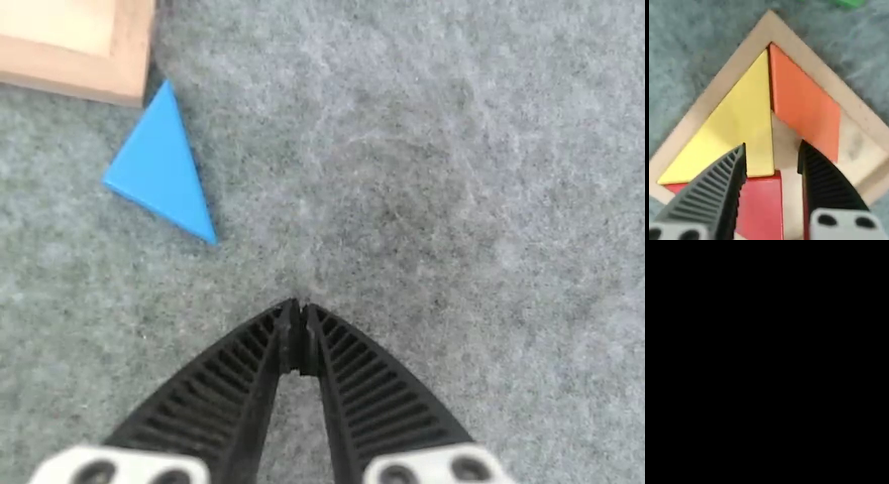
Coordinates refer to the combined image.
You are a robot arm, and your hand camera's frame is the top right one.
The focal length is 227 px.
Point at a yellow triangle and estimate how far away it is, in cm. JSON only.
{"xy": [732, 130], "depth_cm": 11.7}
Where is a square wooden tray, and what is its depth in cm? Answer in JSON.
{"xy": [862, 115], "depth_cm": 11.8}
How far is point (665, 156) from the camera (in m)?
0.125
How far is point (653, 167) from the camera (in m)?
0.127
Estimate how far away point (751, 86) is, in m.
0.109
